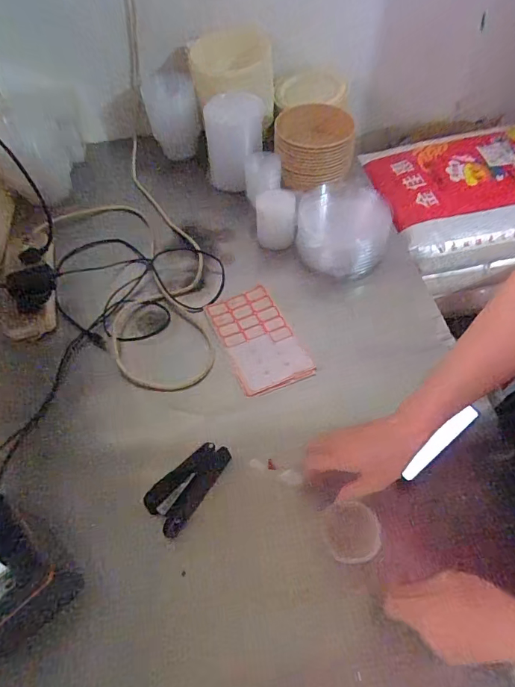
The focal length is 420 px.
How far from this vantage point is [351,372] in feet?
2.232

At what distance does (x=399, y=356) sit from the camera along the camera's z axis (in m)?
0.700

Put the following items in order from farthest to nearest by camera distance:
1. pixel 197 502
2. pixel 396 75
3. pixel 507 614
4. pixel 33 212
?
pixel 396 75 → pixel 33 212 → pixel 197 502 → pixel 507 614

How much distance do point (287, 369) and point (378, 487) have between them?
25.1 centimetres

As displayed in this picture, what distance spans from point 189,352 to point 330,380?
233 mm

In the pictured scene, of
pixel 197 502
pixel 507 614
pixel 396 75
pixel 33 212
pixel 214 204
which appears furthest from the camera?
pixel 396 75

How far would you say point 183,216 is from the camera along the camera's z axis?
2.919 feet

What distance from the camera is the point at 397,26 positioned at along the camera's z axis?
93.0 cm

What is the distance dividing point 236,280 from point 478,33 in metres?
0.882

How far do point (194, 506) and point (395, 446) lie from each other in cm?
26.8

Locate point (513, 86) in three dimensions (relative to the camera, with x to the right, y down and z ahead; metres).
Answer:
(0.683, -0.687, 1.116)

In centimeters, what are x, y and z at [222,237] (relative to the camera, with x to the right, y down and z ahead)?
(-6.9, -20.8, 81.5)

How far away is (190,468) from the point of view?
0.555 meters

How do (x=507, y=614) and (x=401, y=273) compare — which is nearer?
(x=507, y=614)

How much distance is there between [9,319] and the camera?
68.9 cm

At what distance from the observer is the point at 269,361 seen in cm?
67.9

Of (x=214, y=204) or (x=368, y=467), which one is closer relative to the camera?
(x=368, y=467)

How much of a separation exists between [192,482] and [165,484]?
0.117ft

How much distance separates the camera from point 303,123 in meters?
0.834

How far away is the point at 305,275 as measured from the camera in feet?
2.551

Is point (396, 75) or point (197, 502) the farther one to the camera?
point (396, 75)

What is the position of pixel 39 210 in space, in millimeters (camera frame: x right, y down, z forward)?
(-423, -258, 808)
